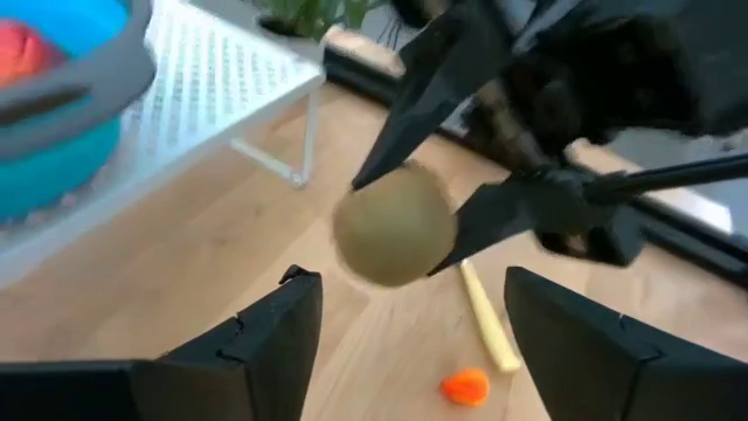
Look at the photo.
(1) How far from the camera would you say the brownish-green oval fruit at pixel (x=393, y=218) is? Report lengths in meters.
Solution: 0.133
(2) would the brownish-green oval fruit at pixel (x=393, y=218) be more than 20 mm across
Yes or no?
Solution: Yes.
